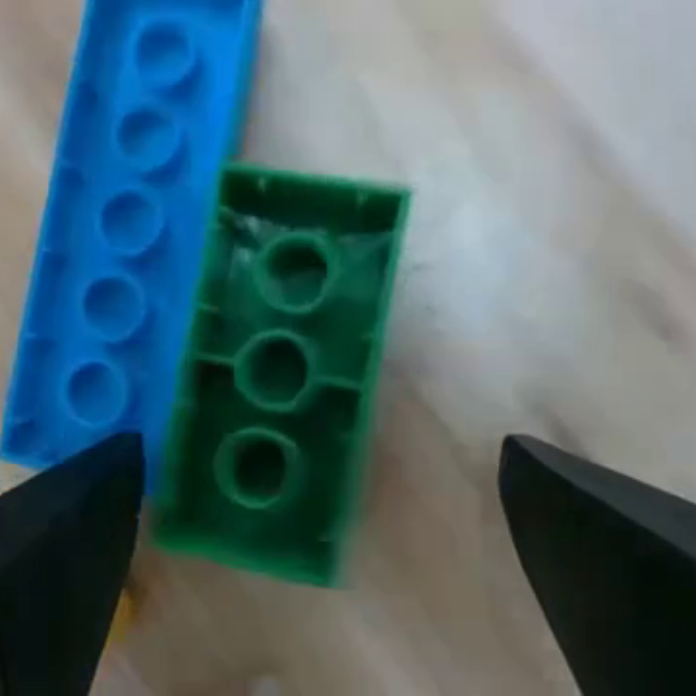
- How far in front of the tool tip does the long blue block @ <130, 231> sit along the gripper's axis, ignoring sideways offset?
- Roughly 2 centimeters.
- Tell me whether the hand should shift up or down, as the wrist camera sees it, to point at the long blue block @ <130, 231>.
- I'd say up.
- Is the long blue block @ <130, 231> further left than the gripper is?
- Yes.
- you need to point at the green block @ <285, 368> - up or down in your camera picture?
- Up, in the image.
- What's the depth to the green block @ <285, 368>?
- Depth: 10 centimeters.
